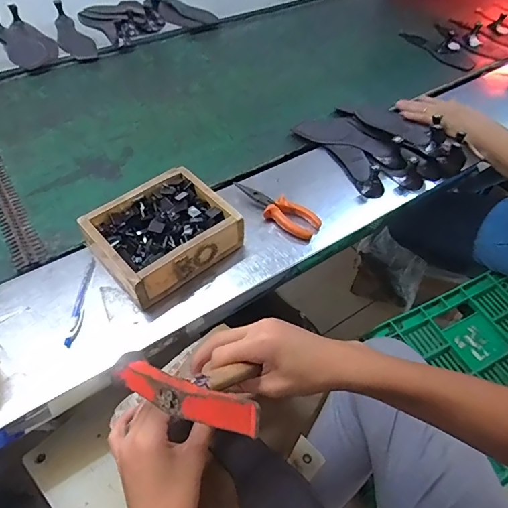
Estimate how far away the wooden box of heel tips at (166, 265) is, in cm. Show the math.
Edge pixels: (105, 268), (217, 194)
Physical size across the view ≈ 19.5 cm
Size in pixels = √((217 − 105)² + (268 − 194)²) = 134 px
Focal length ≈ 410 px
Depth = focal length × physical size ÷ size in pixels = 410 × 19.5 ÷ 134 = 59.7 cm
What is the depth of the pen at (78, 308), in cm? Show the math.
Edge pixels: (93, 258), (68, 348)
Physical size across the view ≈ 12.6 cm
Size in pixels = √((93 − 68)² + (348 − 258)²) = 93 px
Depth = focal length × physical size ÷ size in pixels = 410 × 12.6 ÷ 93 = 55.5 cm
